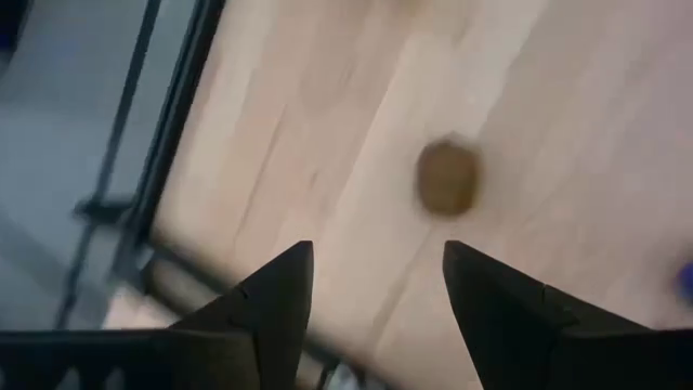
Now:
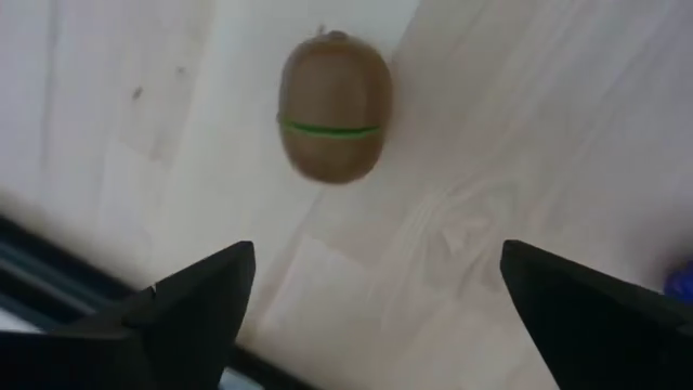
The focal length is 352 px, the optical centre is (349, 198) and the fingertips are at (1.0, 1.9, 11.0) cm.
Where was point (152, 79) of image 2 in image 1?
[326, 167]
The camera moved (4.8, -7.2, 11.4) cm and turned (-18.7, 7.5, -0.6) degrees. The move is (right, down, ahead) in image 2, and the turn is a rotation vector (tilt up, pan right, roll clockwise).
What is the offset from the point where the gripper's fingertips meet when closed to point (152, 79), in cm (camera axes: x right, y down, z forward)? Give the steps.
Match in image 1: (326, 167)
Lens distortion: small
Corrected for the turn = (326, 167) rotated by (18.7, -7.5, 0.6) degrees = (275, 41)
Parallax in x = 275 - 152 = 123 px
Pixels from centre = 275 - 349 = -74 px
Depth = (focal length * move right - pixels from centre * move ahead) / parallax = (352 * 4.8 - (-74) * 11.4) / 123 = (1689.6 - (-843.6)) / 123 = 2533.2 / 123 = 20.6 cm
Right of the camera: about -11.7 cm
Down from the camera: about -7.0 cm
Offset = (right, down, depth) - fingertips = (-11.7, -7.0, 20.6) - (1.0, 1.9, 11.0) = (-12.7, -8.9, 9.6) cm
Would the fingertips close on that exact spot? no
